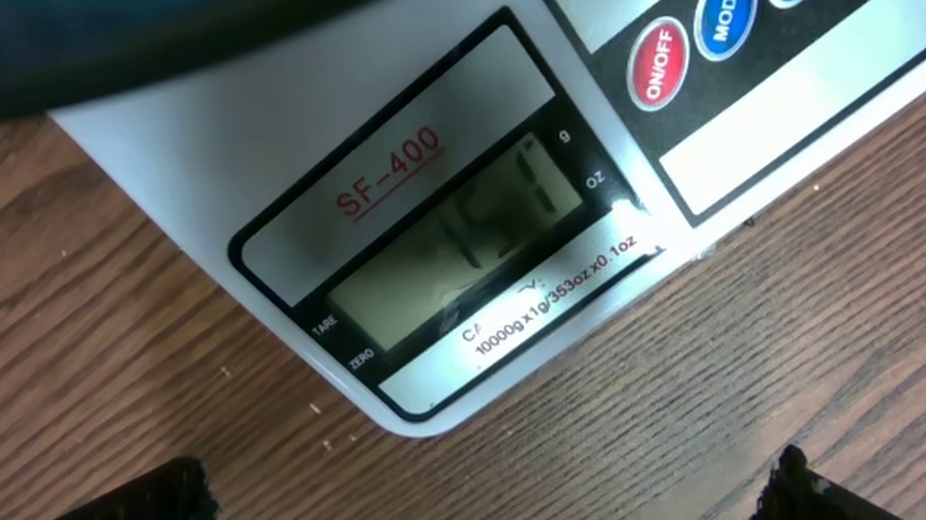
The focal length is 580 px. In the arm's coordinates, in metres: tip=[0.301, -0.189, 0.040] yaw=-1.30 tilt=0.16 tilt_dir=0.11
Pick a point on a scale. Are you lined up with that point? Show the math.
Scale: at (442, 176)
Spot straight below the gripper: (489, 394)
Offset right in the image ~ -0.009 m
Offset up in the image ~ 0.048 m
Image right, in the arm's axes = (cos(yaw), sin(yaw)) = (cos(-1.30), sin(-1.30)) = (0.267, -0.964)
Image up, in the arm's axes = (-sin(yaw), cos(yaw)) = (0.964, 0.267)
Move = offset right * image right + offset up * image up = -0.009 * (0.267, -0.964) + 0.048 * (0.964, 0.267) = (0.044, 0.021) m
Target = tip + move = (0.301, -0.189) + (0.044, 0.021) = (0.345, -0.168) m
Distance to move = sqrt(0.044**2 + 0.021**2) = 0.049 m
Lined up (within 0.02 m)? 0.049 >= 0.02, so no
